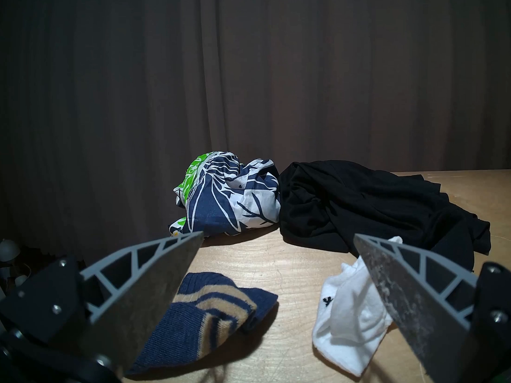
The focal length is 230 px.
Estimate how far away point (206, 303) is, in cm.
15.0
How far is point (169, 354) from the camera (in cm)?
12.3
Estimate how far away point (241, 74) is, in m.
0.962
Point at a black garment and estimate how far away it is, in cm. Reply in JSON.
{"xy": [330, 199], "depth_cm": 29.7}
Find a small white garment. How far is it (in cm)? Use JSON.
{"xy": [353, 321], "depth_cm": 14.2}
